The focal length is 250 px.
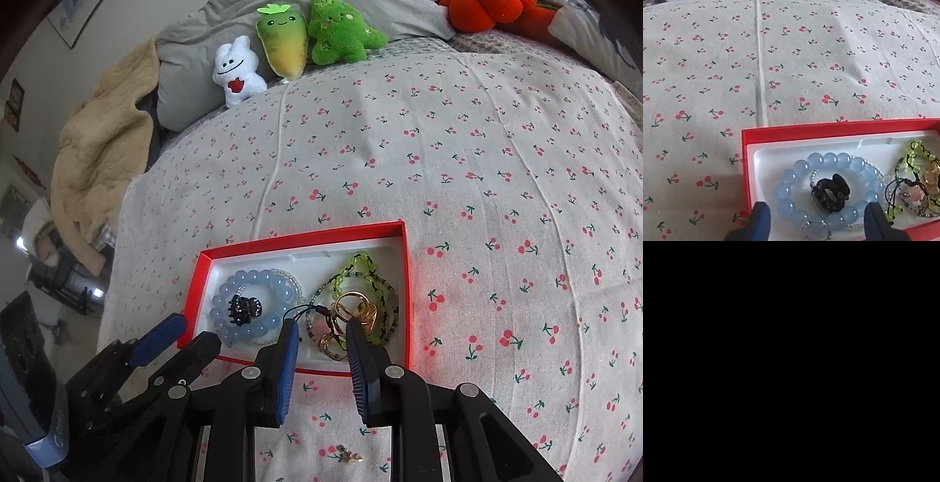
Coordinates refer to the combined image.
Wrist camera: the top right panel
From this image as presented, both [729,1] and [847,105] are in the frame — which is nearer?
[847,105]

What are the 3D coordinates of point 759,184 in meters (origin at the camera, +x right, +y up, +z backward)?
(-0.021, -0.041, -0.161)

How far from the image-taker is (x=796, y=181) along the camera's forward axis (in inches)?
6.35

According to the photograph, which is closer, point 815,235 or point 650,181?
point 815,235

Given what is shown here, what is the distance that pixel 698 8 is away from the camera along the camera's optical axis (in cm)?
36.0

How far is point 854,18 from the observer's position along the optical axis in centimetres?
38.6

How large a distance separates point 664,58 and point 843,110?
0.805 ft

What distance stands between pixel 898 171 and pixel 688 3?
0.40 meters

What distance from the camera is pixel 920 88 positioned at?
31.9 cm

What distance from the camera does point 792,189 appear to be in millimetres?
158

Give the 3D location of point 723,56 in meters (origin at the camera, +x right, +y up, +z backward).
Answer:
(-0.090, 0.086, -0.321)

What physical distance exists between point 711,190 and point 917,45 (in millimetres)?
383

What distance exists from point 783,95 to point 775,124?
0.132 ft

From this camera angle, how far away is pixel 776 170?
6.71 inches

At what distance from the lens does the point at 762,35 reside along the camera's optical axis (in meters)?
0.35

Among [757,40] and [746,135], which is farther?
[757,40]

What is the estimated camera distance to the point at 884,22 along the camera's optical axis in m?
0.40

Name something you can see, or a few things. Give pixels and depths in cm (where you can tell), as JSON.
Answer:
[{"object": "blue bead bracelet", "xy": [786, 192]}, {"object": "pale stone", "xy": [816, 231], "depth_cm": 13.8}, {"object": "red box", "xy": [751, 151], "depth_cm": 17.5}]
